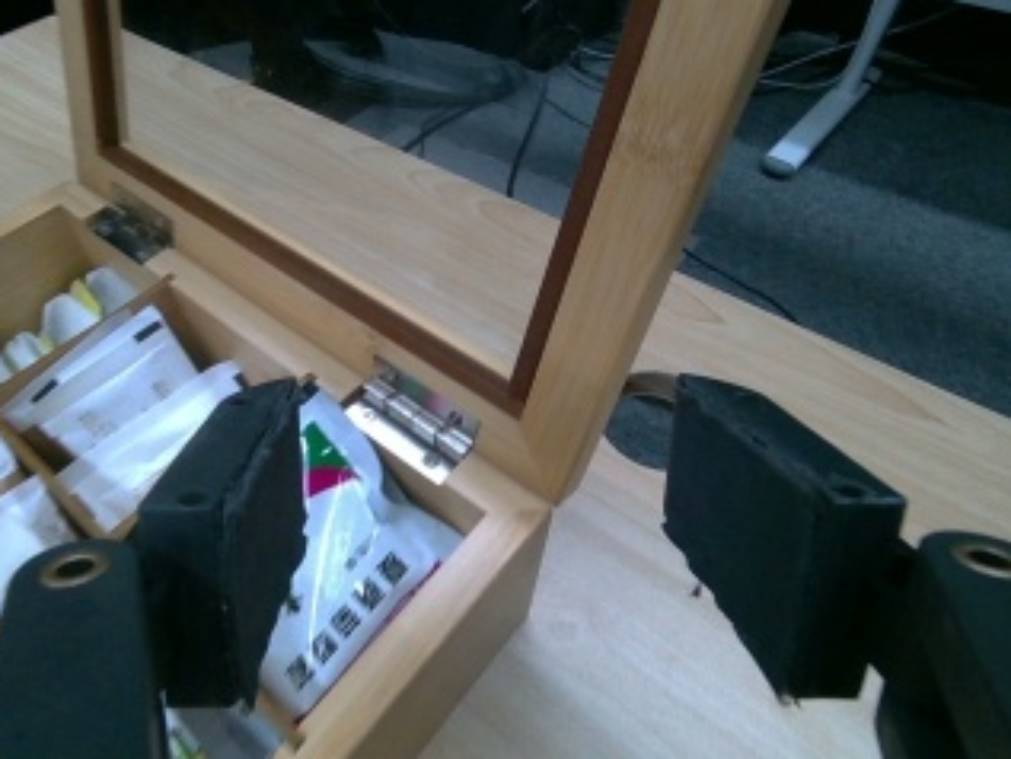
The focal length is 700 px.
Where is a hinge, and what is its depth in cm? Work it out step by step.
Location: (129, 224)
Edges: (118, 249), (148, 204)
Size in pixels = sqrt((148 - 118)**2 + (249 - 204)**2) = 54 px
Physical size ~ 2.0 cm
Distance = focal length * physical size / size in pixels = 700 * 2.0 / 54 = 25.9 cm
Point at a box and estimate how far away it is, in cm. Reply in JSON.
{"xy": [288, 294], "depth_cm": 21.6}
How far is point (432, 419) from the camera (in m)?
0.20
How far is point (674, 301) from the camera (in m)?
0.33
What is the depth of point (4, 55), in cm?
49.7
